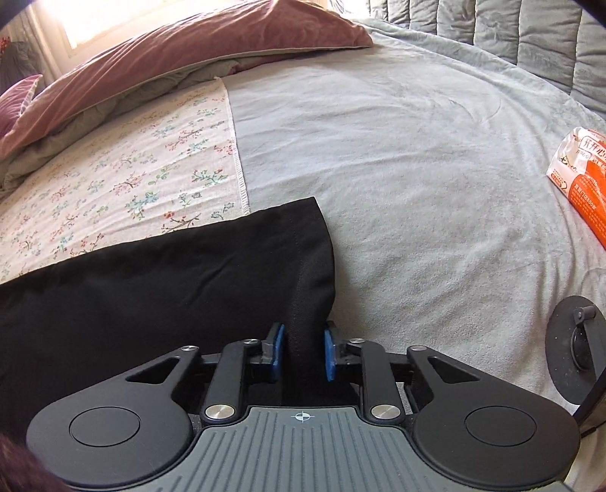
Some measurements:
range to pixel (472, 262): 17.0 cm
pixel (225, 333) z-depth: 14.2 cm
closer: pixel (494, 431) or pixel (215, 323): pixel (494, 431)
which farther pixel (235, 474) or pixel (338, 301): pixel (338, 301)
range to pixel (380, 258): 18.6 cm
